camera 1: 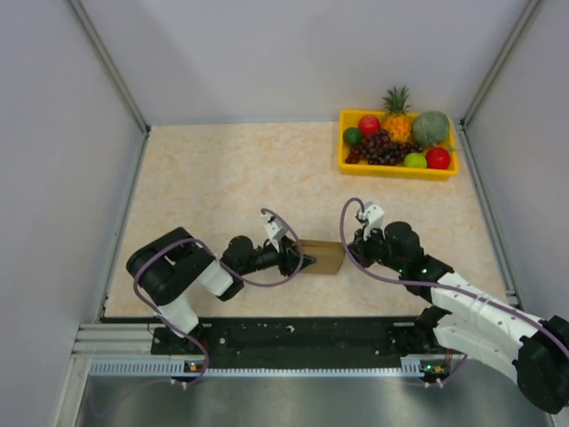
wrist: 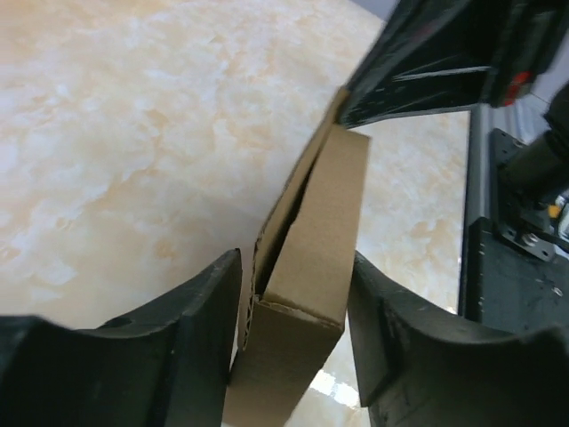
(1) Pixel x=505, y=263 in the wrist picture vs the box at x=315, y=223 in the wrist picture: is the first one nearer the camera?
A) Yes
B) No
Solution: B
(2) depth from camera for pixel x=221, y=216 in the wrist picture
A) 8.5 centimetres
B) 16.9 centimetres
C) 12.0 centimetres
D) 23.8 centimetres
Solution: D
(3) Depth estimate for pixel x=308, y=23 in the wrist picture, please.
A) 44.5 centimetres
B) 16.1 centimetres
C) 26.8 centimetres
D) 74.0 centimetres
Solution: A
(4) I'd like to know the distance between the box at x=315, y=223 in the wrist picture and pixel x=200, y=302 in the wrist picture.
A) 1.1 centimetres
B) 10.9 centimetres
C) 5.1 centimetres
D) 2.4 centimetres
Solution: C
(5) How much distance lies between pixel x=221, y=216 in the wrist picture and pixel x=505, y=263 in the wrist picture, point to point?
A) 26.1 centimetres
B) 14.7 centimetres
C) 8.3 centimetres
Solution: A
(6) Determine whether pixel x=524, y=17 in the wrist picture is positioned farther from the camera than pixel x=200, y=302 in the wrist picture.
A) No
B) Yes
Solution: B
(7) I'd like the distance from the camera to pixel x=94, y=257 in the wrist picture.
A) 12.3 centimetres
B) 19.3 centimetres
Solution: B
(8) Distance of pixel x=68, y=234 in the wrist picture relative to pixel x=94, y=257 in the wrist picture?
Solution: 2.0 centimetres
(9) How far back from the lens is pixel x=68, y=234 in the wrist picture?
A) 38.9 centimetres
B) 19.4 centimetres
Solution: B
